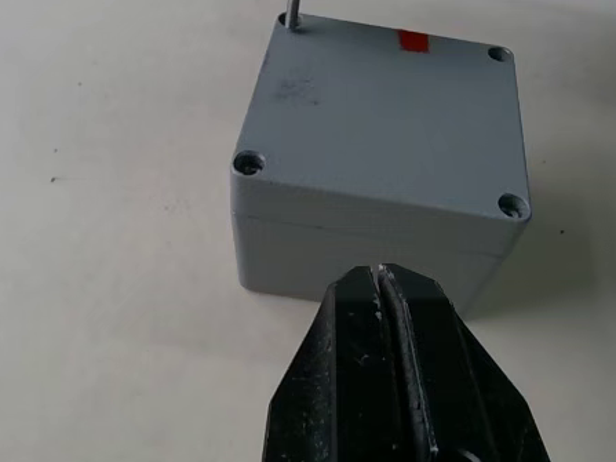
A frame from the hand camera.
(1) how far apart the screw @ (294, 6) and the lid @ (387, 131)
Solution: Approximately 5.6cm.
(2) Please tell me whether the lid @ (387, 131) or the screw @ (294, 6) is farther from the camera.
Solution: The screw.
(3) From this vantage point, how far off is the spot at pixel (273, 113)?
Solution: Approximately 15.0cm.
